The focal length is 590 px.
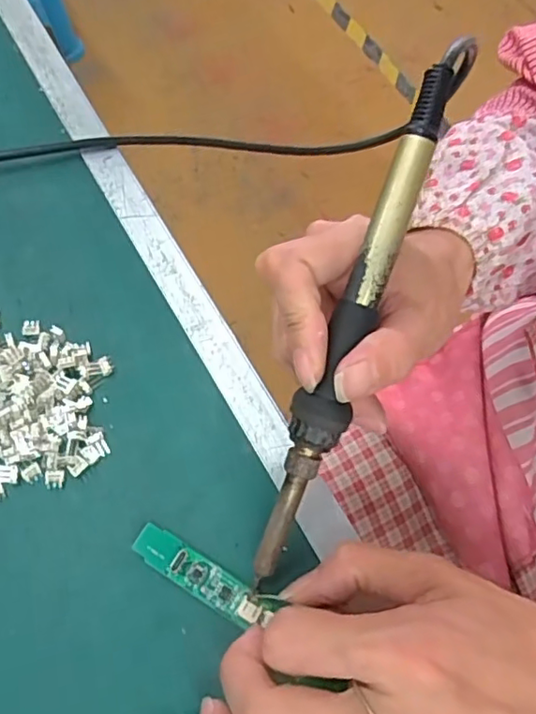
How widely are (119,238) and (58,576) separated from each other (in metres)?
0.159

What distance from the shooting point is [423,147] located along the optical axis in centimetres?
20.5

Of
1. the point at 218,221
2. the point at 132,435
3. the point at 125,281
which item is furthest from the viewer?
the point at 218,221

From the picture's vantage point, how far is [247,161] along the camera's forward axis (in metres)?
1.359

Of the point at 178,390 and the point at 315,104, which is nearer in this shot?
the point at 178,390

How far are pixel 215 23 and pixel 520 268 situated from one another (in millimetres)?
1476

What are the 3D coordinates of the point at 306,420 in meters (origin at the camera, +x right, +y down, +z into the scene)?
(0.014, 0.022, 0.212)

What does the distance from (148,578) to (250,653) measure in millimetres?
55

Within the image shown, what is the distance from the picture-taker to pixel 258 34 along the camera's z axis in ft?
4.975

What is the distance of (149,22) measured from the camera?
4.835ft

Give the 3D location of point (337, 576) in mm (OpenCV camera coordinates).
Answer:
(25, 78, 214)

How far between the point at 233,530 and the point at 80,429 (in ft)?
0.256

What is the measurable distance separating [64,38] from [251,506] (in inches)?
58.37

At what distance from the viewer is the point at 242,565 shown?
0.239m

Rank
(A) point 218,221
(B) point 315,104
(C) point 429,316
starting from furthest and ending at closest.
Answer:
1. (B) point 315,104
2. (A) point 218,221
3. (C) point 429,316

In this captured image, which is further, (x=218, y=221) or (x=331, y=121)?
(x=331, y=121)

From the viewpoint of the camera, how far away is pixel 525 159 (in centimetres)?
30.4

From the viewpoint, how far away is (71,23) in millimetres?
1406

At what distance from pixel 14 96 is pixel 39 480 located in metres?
0.222

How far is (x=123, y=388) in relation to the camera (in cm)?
26.5

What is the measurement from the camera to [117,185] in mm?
308

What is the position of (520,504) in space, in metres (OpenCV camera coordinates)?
(0.157, 0.092, 0.378)

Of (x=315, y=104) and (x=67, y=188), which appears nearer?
(x=67, y=188)
